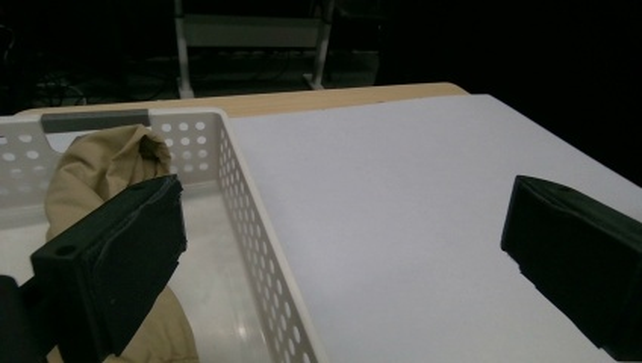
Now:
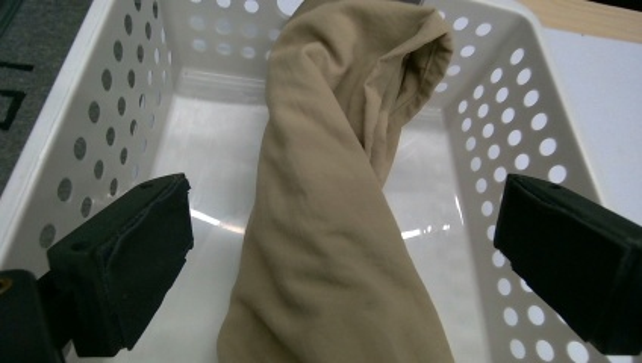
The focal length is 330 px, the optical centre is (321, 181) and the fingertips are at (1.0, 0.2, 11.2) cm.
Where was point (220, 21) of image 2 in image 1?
[13, 171]
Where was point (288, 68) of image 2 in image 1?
[54, 182]
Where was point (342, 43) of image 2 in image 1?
[92, 157]
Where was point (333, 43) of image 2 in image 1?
[86, 159]
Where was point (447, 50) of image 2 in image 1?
[160, 143]
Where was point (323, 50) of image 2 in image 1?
[80, 165]
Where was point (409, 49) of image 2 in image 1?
[126, 148]
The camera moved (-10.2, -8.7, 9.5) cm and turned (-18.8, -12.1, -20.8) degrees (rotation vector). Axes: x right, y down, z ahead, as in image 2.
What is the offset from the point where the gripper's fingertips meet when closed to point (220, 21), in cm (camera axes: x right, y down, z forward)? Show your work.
Same point in image 1: (13, 171)
Lens distortion: small
With the camera's turn undone = (13, 171) rotated by (18.8, 12.1, 20.8) degrees = (137, -26)
Shift in x = 137 - 220 = -83 px
Pixels from centre = 137 - 321 = -184 px
Depth = (focal length * move right - pixels from centre * move ahead) / shift = (330 * (-10.2) - (-184) * 9.5) / (-83) = (-3366 - (-1748)) / (-83) = -1618 / (-83) = 19.5 cm
Right of the camera = (x - centre x) * depth / focal length = (220 - 321) * 19.5 / 330 = -6.0 cm
Down from the camera = (y - centre y) * depth / focal length = (21 - 181) * 19.5 / 330 = -9.5 cm
From the fingertips = (right, down, depth) - fingertips = (-6.0, -9.5, 19.5) - (1.0, 0.2, 11.2) = (-7.0, -9.7, 8.3) cm
Between the fingers? no
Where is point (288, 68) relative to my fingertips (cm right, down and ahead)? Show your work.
Same point in image 1: (54, 182)
Lens distortion: small
With the camera's turn undone = (54, 182) rotated by (18.8, 12.1, 20.8) degrees = (169, -3)
Shift in x = 169 - 288 = -119 px
Pixels from centre = 169 - 321 = -152 px
Depth = (focal length * move right - pixels from centre * move ahead) / shift = (330 * (-10.2) - (-152) * 9.5) / (-119) = (-3366 - (-1444)) / (-119) = -1922 / (-119) = 16.2 cm
Right of the camera = (x - centre x) * depth / focal length = (288 - 321) * 16.2 / 330 = -1.6 cm
Down from the camera = (y - centre y) * depth / focal length = (68 - 181) * 16.2 / 330 = -5.5 cm
From the fingertips = (right, down, depth) - fingertips = (-1.6, -5.5, 16.2) - (1.0, 0.2, 11.2) = (-2.6, -5.7, 5.0) cm
Between the fingers? no
